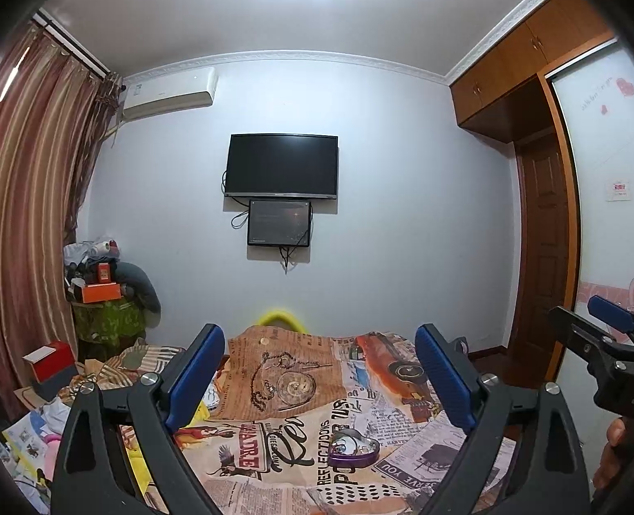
Query: From where this photo was taken, how far away is point (308,215)?
A) 87 centimeters
B) 156 centimeters
Result: B) 156 centimeters
Query: So how far away from us is point (370,156) in this picture?
A) 75 centimeters
B) 164 centimeters
Result: B) 164 centimeters
Query: Work out how far point (399,265) is from the camera's viewpoint.
A) 286 centimeters
B) 170 centimeters
Result: B) 170 centimeters
Query: How far is point (128,350) from me, looking through this camera?
A) 176 centimeters
B) 333 centimeters
C) 93 centimeters
D) 49 centimeters
Result: C) 93 centimeters
Query: I want to know how far point (207,278) is from the camera.
A) 358 centimeters
B) 158 centimeters
C) 238 centimeters
Result: B) 158 centimeters
Query: Quick one: depth of point (271,287)?
A) 297 centimeters
B) 90 centimeters
C) 163 centimeters
D) 541 centimeters
Result: C) 163 centimeters
Query: How far does point (390,209) lie from the point of view of this shot?
A) 17 centimeters
B) 37 centimeters
C) 167 centimeters
D) 78 centimeters
Result: C) 167 centimeters
